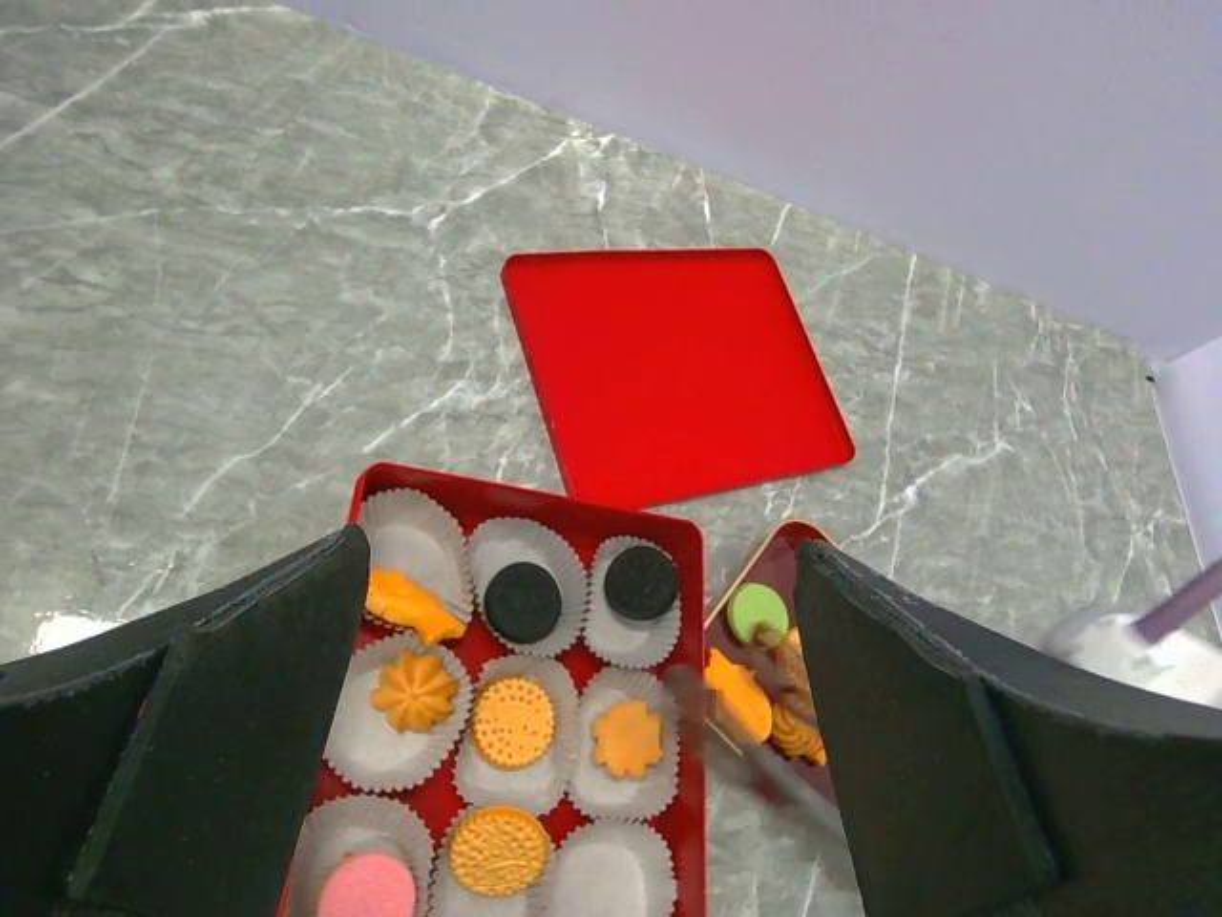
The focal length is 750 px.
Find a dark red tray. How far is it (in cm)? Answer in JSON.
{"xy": [774, 564], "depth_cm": 52.6}
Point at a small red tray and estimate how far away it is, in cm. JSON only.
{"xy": [680, 383], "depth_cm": 56.0}
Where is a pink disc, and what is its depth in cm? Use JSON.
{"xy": [371, 883], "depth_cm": 34.3}
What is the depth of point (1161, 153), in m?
0.625
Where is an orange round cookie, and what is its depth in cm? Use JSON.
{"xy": [499, 845], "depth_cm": 36.9}
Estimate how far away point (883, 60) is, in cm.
56.7
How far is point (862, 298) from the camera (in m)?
0.679
